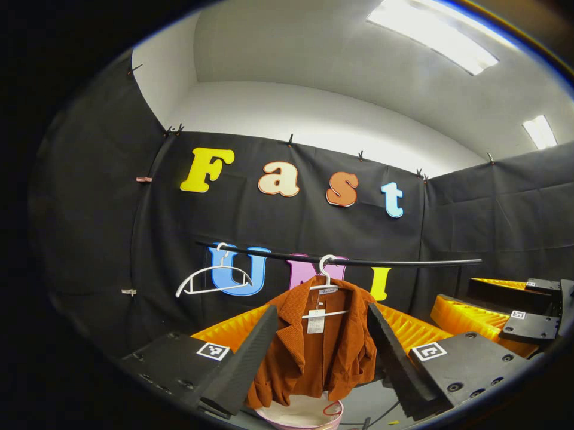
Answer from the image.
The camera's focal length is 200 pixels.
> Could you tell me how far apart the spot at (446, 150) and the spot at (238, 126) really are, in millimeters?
2349 mm
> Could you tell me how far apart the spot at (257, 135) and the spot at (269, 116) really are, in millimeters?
531 mm
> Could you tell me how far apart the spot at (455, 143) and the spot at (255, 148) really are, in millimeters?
2611 mm
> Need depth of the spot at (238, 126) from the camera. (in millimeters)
1487 mm
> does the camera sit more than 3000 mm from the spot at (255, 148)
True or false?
false
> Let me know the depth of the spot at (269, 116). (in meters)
1.561 m
